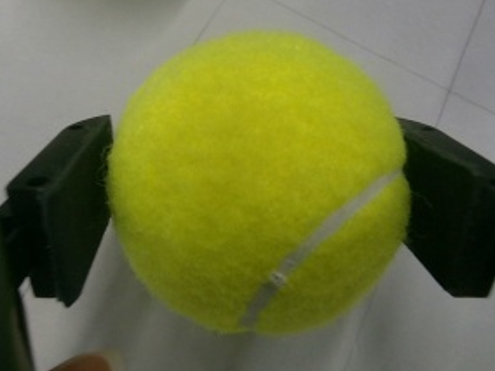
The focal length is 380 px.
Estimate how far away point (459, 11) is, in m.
0.157
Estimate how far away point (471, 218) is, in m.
0.075
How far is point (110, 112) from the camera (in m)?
0.128
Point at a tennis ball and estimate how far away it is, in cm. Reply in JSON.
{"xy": [258, 187], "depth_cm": 6.0}
